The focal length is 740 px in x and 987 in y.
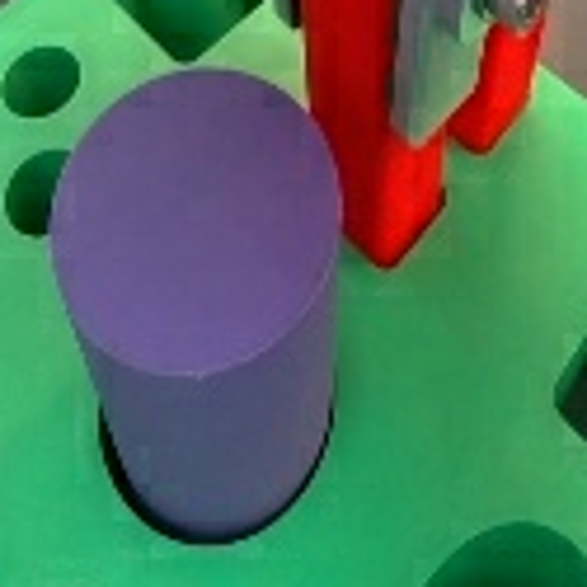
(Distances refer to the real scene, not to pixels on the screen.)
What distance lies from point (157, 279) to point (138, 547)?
54 mm

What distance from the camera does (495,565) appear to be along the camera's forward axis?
173 millimetres

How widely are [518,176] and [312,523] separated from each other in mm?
90

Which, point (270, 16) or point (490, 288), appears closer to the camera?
point (490, 288)

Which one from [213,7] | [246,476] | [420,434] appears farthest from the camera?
[213,7]

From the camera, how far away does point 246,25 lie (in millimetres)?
216

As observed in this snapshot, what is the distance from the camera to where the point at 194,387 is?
118mm

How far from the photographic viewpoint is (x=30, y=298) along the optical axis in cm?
18.1

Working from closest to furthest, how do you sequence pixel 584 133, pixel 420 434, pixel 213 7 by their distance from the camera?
pixel 420 434 → pixel 584 133 → pixel 213 7

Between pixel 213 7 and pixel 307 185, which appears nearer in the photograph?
pixel 307 185

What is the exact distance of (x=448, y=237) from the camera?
187 mm

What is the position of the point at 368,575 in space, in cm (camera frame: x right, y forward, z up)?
(1.5, 15.3, -4.2)

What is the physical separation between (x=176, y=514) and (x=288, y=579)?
2.5 cm

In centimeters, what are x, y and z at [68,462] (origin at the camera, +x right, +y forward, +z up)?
(-4.8, 16.4, -2.7)

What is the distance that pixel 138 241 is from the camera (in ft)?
0.41

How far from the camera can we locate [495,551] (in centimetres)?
16.7

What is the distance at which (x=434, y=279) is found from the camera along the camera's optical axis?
0.596ft

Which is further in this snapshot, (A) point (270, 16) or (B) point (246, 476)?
(A) point (270, 16)

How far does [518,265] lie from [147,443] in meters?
0.10

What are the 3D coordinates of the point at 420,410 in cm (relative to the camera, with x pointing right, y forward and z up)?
(2.9, 16.8, -2.0)

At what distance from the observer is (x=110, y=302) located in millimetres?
121

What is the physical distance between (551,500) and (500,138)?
0.08 metres

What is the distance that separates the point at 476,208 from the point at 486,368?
0.115ft
